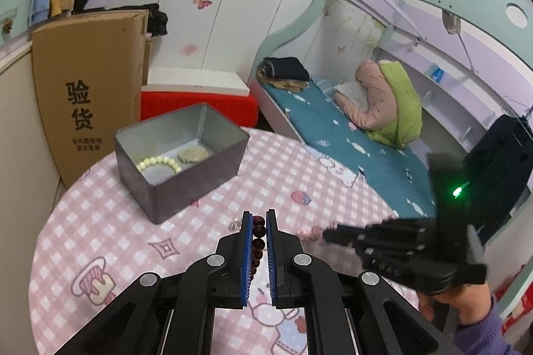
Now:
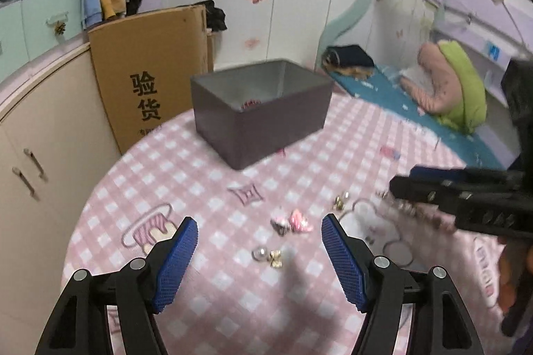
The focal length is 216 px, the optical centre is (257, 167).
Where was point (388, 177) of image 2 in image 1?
[295, 224]
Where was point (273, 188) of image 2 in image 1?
[187, 243]
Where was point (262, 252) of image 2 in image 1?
hidden
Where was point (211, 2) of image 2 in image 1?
[157, 5]
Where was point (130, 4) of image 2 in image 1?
[79, 0]
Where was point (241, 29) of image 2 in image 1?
[182, 34]
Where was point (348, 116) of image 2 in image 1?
[265, 157]
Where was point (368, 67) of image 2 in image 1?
[303, 80]
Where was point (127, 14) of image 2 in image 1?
[73, 11]
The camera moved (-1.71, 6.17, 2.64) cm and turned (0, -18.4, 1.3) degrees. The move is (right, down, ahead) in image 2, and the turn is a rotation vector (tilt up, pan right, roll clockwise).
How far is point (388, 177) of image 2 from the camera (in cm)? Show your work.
Same point in image 1: (295, 224)
Lens distortion: too large to triangulate
Depth by eye ≈ 22.1 cm
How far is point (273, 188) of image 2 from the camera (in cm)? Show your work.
Same point in image 1: (187, 243)
Lens distortion: too large to triangulate
Depth by eye ≈ 20.0 cm
